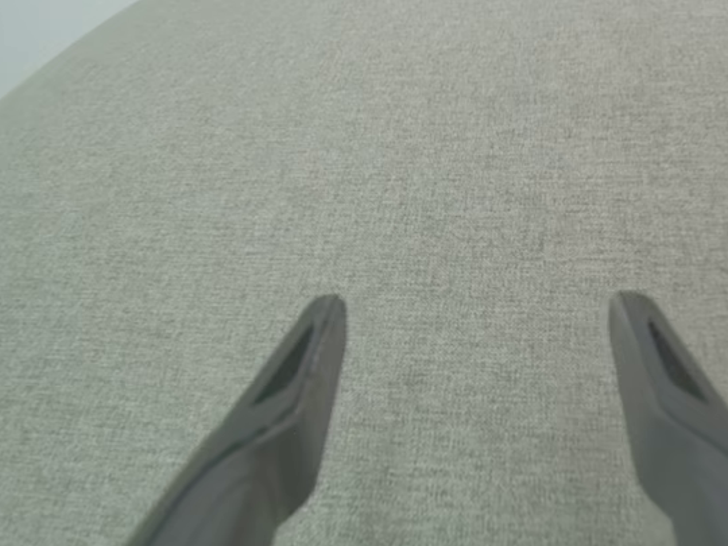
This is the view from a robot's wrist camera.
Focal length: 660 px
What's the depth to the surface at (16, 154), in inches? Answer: 12.5 inches
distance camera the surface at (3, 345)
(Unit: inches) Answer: 8.8 inches
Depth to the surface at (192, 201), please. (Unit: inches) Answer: 9.9 inches
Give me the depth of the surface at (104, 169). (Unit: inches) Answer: 11.1 inches
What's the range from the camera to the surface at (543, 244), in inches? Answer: 7.7 inches
